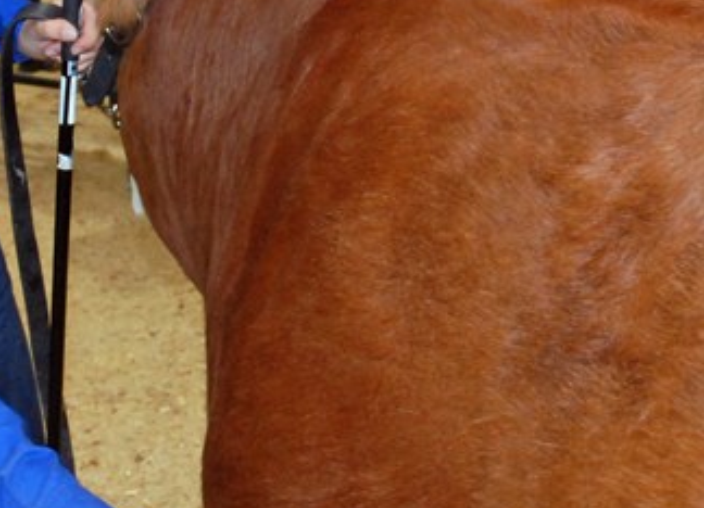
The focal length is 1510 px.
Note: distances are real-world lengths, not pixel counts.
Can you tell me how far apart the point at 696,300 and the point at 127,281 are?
357 centimetres

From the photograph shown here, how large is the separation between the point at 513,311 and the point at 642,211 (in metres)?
0.14

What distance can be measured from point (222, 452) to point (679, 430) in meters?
0.59

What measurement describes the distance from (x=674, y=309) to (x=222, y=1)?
40.0 inches

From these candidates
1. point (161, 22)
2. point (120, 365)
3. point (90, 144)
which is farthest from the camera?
point (90, 144)

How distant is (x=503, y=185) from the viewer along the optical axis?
135cm

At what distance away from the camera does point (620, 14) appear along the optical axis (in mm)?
1398

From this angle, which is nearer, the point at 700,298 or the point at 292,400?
the point at 700,298

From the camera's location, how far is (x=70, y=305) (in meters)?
4.44

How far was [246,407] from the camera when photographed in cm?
156

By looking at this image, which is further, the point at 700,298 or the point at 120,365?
the point at 120,365

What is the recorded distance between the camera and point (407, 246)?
1410mm

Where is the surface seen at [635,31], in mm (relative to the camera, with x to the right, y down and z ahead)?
(258, -203, 1370)

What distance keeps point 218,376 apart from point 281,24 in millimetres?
490

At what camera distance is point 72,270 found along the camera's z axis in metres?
4.70

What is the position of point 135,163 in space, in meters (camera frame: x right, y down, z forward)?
(-0.32, -0.13, 2.24)

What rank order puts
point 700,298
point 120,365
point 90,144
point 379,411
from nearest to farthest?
point 700,298 < point 379,411 < point 120,365 < point 90,144

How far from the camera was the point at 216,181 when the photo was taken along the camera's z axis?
2.01 meters

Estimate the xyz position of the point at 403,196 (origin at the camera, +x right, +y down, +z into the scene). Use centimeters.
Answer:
(5, -6, 144)

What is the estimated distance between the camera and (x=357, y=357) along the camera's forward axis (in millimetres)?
1432

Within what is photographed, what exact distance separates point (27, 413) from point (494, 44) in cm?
96

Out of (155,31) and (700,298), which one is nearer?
(700,298)

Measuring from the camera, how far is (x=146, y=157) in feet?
7.20
